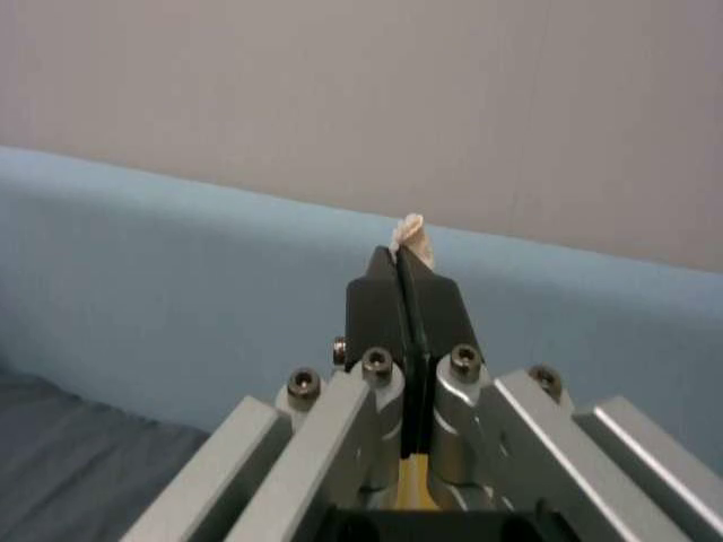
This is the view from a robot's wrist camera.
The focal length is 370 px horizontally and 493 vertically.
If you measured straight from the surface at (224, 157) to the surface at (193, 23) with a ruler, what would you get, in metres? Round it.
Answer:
approx 0.20 metres
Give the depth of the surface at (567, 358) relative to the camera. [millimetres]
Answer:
Roughly 599 millimetres.
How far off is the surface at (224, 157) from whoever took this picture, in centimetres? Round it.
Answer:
78 centimetres from the camera.
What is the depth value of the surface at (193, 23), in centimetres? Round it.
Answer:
The camera is 71 centimetres from the surface at (193, 23).
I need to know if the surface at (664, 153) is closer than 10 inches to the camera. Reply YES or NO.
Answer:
NO
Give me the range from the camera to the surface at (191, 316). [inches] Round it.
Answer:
28 inches.
